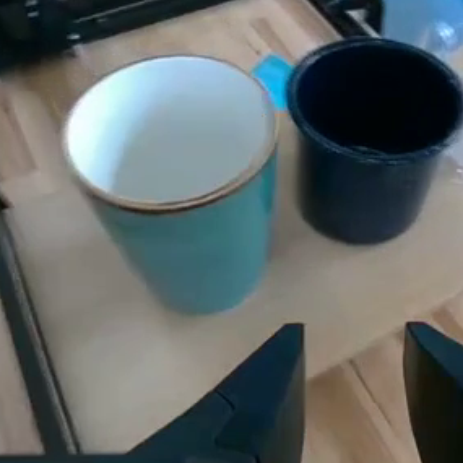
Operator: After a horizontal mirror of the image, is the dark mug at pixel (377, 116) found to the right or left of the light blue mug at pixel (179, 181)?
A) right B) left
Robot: B
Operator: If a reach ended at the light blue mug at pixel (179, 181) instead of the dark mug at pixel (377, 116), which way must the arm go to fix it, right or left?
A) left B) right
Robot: B
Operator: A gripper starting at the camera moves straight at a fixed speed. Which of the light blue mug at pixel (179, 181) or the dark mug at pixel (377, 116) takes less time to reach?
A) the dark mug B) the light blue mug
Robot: B
